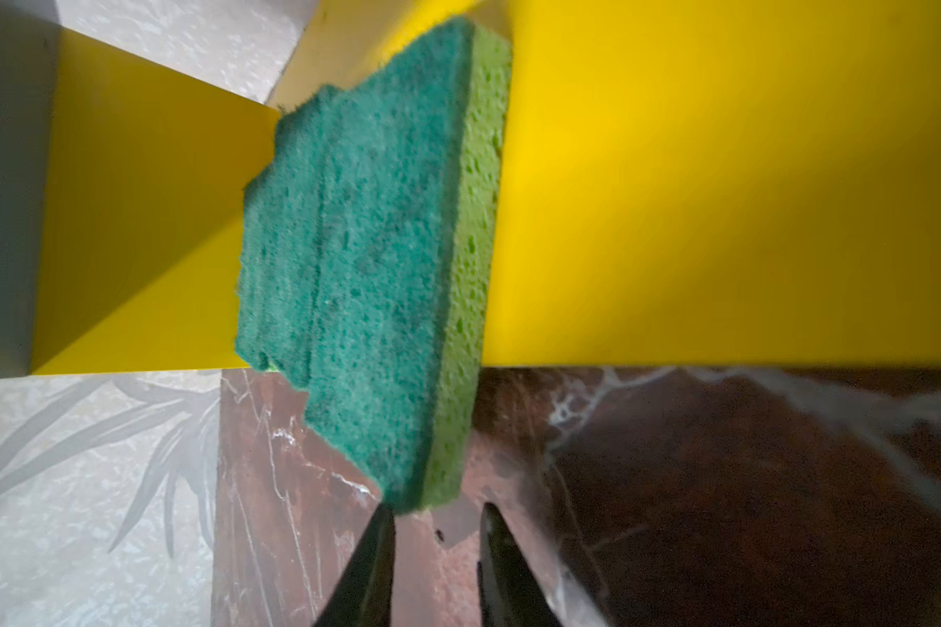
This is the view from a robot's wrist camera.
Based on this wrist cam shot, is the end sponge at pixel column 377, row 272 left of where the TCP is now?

yes

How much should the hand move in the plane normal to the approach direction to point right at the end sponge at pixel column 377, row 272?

left by 1.4 cm / up by 5.1 cm

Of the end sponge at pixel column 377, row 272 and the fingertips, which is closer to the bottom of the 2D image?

the fingertips

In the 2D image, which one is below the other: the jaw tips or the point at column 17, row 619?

the point at column 17, row 619

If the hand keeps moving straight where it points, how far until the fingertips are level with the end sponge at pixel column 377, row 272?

3.6 cm

